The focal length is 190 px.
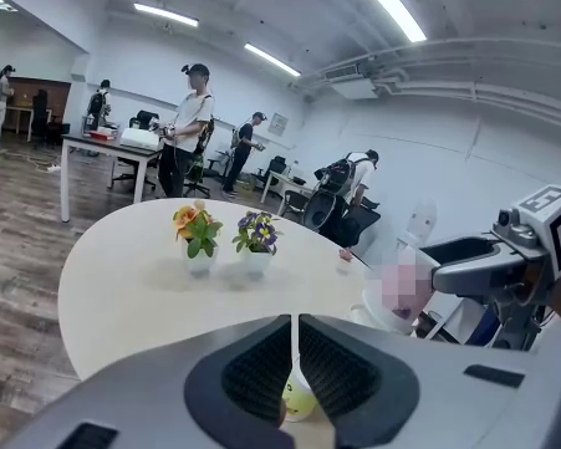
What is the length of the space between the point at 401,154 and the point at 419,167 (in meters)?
0.402

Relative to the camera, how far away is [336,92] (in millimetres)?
4047

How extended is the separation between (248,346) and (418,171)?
3041 mm

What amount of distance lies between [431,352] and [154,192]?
10.645 feet

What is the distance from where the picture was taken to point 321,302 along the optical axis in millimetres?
452

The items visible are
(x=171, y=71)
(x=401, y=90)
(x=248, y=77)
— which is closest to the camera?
(x=401, y=90)

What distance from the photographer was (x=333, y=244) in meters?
0.921

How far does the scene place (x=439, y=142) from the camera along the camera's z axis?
1.988 meters

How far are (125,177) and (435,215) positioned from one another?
4.443 meters

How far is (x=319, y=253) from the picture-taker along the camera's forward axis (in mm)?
753

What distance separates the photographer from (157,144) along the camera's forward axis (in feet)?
4.846

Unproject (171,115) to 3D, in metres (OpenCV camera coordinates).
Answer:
(-2.566, -2.530, 3.680)

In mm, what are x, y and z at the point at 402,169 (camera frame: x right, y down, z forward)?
(1835, -837, 2447)

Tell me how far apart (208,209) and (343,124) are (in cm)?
397.2

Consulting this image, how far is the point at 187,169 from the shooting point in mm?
1926

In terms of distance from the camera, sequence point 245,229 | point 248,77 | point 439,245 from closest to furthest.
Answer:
point 439,245, point 245,229, point 248,77

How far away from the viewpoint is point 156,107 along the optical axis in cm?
345.4

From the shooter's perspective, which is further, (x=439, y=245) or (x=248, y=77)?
(x=248, y=77)

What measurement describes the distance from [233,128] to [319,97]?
2.571 meters

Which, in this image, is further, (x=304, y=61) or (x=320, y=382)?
(x=304, y=61)

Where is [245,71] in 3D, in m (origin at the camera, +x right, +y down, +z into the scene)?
(-0.910, -3.796, 3.870)

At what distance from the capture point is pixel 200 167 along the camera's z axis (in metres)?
2.112

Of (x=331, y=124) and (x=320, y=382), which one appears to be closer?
(x=320, y=382)
